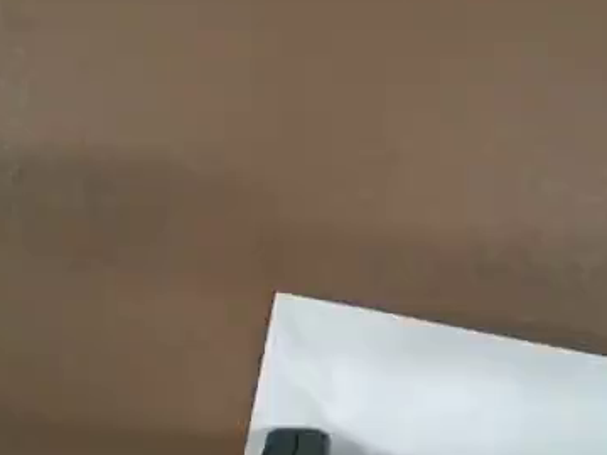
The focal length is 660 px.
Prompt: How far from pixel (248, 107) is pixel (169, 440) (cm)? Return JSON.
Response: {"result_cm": 8.1}

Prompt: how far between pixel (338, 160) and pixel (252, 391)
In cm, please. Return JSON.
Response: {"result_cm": 5.8}

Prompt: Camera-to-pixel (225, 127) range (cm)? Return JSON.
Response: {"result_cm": 15.3}

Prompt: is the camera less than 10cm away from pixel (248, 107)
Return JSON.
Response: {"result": false}

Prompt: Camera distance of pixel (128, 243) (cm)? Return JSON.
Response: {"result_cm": 15.3}

